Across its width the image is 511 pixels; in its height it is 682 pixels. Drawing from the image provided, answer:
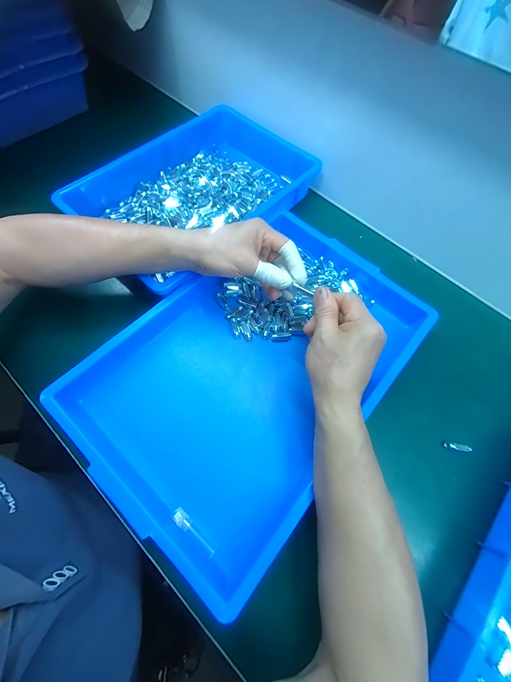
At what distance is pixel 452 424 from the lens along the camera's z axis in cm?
33.8

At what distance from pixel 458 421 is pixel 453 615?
20.1cm

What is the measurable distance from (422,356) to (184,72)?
28.80 inches

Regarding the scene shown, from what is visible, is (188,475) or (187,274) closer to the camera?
(188,475)

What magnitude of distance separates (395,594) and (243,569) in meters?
0.13

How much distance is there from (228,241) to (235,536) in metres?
0.31

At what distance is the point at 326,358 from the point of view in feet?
0.82

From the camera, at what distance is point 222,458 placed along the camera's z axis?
12.00 inches

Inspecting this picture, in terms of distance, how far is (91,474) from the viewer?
285 mm

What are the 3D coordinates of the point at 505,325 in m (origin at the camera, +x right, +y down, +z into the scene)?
(0.398, -0.025, 0.408)

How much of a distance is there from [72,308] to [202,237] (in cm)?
23.5

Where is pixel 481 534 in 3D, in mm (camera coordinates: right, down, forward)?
(257, 219, 292)

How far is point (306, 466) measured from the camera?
28.2cm

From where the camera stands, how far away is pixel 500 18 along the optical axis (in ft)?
2.17

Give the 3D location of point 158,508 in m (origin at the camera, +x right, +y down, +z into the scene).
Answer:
(-0.104, 0.181, 0.278)

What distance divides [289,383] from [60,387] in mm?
269

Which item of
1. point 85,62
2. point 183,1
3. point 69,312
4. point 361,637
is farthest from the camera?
point 85,62

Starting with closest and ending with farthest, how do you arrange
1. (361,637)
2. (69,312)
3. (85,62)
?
(361,637), (69,312), (85,62)

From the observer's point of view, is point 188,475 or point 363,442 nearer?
point 363,442

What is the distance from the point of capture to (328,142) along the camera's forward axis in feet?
1.62

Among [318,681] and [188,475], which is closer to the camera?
[318,681]

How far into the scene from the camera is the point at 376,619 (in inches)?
7.68

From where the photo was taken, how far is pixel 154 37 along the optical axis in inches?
19.16
